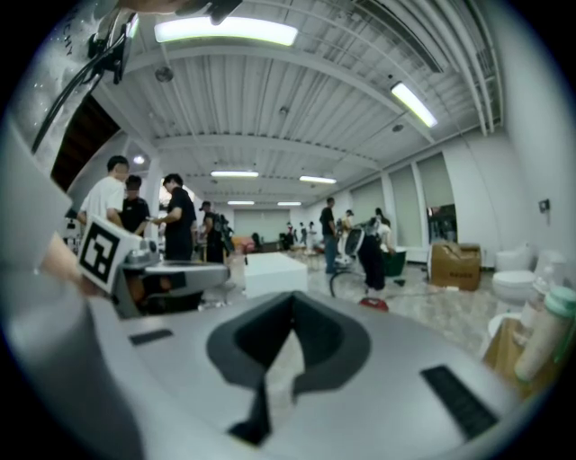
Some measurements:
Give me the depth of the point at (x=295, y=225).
About 621.5 centimeters.
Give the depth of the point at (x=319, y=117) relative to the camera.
About 195.7 centimeters.
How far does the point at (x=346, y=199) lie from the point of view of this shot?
About 517.1 centimeters.
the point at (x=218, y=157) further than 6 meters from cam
No.
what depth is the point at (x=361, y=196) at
About 457.1 centimeters.
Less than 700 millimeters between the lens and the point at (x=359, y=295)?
No.
